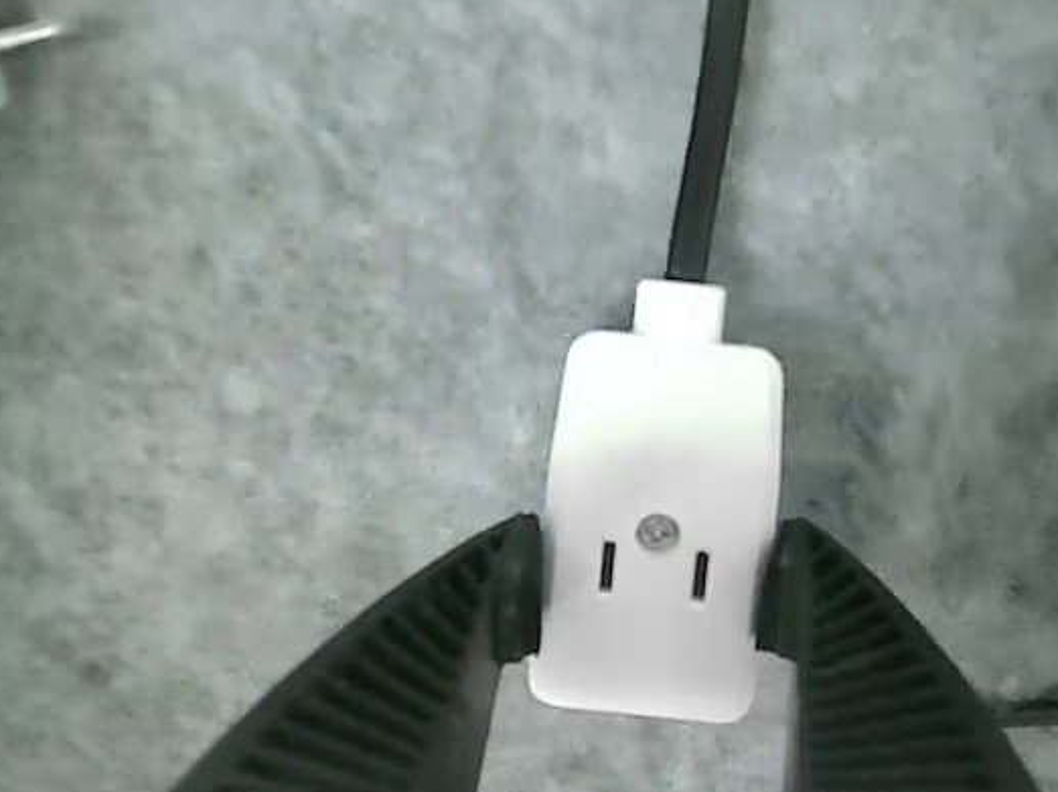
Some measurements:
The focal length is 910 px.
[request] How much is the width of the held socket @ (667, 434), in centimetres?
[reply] 3.0 centimetres
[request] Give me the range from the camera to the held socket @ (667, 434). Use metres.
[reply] 0.118 metres
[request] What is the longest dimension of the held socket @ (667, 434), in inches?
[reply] 2.2 inches
